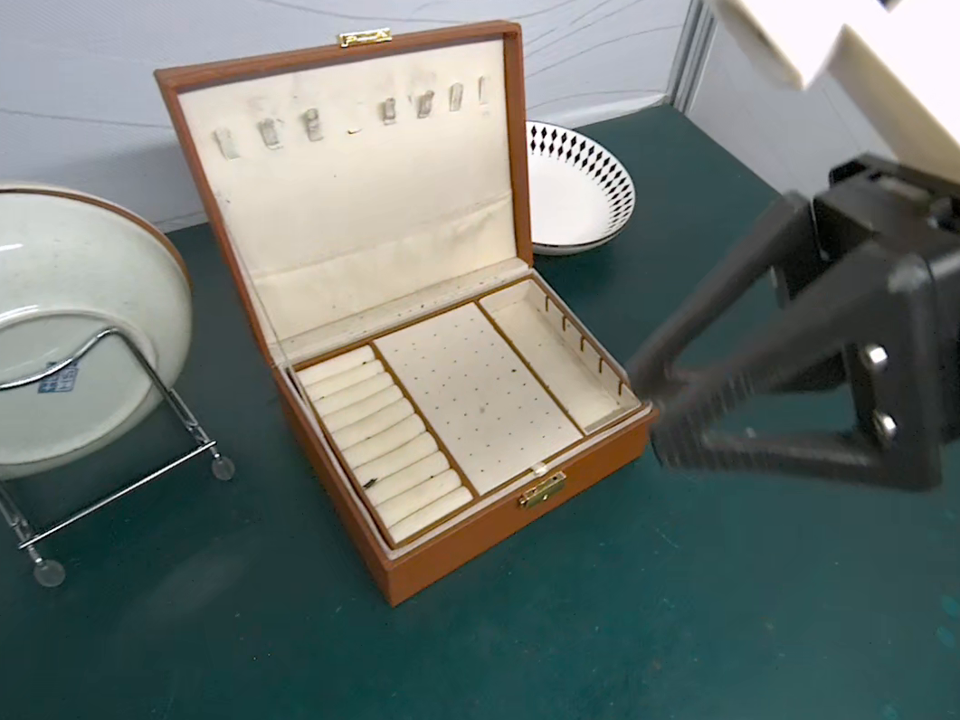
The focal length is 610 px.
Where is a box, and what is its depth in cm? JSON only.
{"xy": [462, 404], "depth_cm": 43.4}
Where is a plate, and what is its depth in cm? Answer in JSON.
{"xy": [583, 185], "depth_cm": 69.2}
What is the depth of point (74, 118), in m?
0.47
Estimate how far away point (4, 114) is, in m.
0.44
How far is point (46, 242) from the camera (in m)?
0.29
